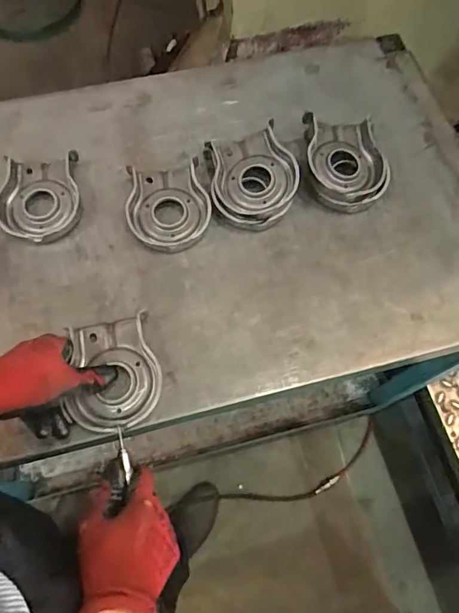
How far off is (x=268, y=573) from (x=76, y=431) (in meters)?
0.815

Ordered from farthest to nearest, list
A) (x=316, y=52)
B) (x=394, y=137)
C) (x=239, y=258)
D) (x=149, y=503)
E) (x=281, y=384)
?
(x=316, y=52)
(x=394, y=137)
(x=239, y=258)
(x=281, y=384)
(x=149, y=503)

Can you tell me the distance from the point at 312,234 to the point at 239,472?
78.8 cm

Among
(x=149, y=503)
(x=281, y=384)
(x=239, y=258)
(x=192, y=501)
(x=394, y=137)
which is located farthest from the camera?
(x=192, y=501)

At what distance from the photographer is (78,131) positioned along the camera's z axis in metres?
0.635

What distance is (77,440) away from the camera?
0.474 metres

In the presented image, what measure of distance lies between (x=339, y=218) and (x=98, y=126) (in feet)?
1.190

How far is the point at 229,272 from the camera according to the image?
0.553m

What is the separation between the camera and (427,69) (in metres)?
0.881

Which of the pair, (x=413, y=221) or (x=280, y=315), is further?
(x=413, y=221)

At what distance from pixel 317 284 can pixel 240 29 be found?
1.565 feet

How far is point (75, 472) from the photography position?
3.377 feet

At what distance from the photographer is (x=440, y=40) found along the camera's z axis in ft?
2.709

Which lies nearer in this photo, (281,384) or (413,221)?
(281,384)

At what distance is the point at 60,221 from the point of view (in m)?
0.566

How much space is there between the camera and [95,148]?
2.050ft

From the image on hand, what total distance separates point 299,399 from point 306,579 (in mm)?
421

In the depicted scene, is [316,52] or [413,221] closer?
[413,221]

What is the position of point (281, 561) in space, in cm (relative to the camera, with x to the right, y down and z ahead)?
(12.5, 61.1, 107.1)

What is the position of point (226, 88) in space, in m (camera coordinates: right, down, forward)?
(-0.005, -0.327, 0.672)

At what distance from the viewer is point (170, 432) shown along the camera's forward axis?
1.056 meters

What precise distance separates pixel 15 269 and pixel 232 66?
0.456m

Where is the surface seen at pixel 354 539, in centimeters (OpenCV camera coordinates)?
(31.9, 59.2, 113.7)
